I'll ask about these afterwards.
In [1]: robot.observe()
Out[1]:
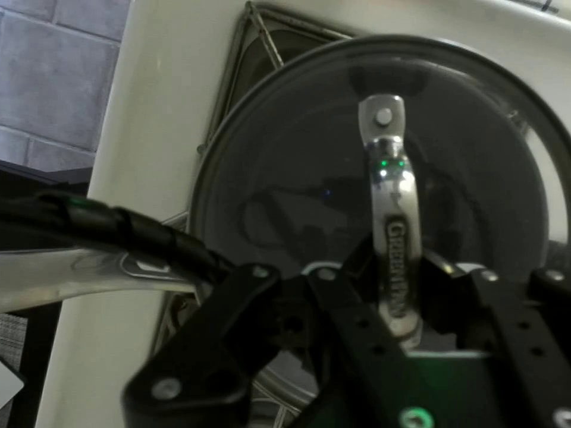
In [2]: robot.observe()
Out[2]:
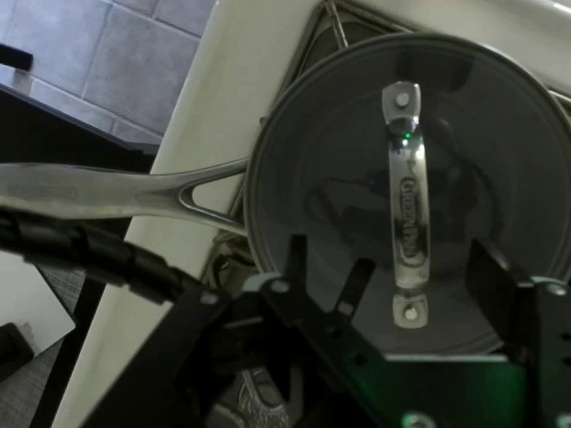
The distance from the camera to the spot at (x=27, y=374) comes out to 24.7 in.
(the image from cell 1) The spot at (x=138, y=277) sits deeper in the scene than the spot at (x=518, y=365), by 5.1 in.
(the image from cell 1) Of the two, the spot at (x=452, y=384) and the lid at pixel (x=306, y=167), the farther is the lid at pixel (x=306, y=167).
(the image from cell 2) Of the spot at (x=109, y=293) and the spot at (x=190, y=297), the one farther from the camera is the spot at (x=109, y=293).
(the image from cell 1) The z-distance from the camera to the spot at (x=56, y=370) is 14.0 in.
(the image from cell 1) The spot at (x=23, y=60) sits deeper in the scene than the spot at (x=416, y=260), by 42.1 in.
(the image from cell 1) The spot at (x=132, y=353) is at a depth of 14.0 in.
